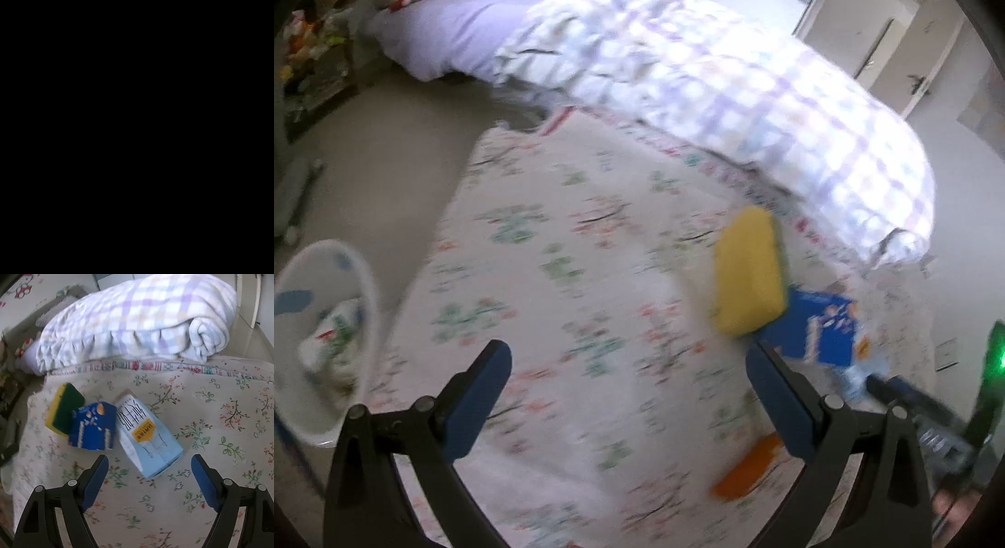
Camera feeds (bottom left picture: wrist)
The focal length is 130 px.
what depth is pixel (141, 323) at The camera is separated from pixel (141, 323) by 18.0cm.
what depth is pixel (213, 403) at The camera is separated from pixel (213, 403) by 18.0cm.
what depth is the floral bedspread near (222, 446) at The camera is separated from the floral bedspread near (222, 446) by 14.4cm.
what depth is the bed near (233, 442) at The camera is separated from the bed near (233, 442) by 14.1cm.
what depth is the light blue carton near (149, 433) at The camera is separated from the light blue carton near (149, 433) by 14.3cm.
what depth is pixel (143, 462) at The camera is separated from pixel (143, 462) by 12.8cm.
